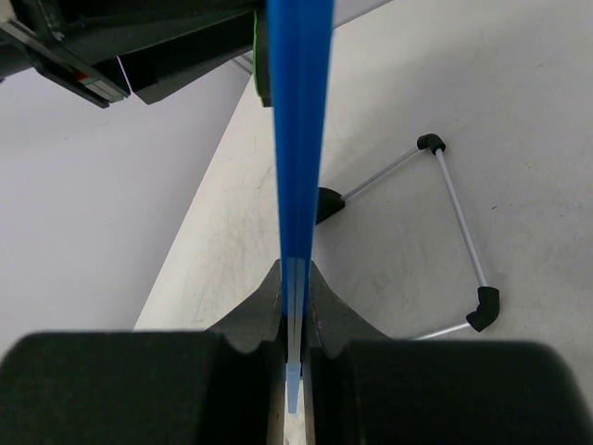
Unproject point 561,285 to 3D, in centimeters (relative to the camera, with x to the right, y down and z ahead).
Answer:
(13.7, 3.0, 18.6)

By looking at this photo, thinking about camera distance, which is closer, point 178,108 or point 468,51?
point 468,51

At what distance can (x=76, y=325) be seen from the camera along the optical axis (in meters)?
0.689

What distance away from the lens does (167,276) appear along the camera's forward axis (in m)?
0.664

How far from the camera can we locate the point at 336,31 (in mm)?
522

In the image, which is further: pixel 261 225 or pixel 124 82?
pixel 261 225

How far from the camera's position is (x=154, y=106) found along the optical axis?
2.319ft

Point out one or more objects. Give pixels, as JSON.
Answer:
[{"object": "wire stand", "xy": [464, 231]}]

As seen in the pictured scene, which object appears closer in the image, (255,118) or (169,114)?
(255,118)

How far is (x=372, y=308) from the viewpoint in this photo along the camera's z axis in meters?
0.274

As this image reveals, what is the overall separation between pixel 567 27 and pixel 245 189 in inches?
16.05

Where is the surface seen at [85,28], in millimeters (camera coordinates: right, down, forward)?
(-72, -68, 121)

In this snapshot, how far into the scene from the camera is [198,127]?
2.484ft

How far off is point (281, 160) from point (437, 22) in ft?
1.223

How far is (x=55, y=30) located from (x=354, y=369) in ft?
0.478

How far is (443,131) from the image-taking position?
290 mm

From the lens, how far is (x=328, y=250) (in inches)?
13.46

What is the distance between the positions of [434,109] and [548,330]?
0.649 ft
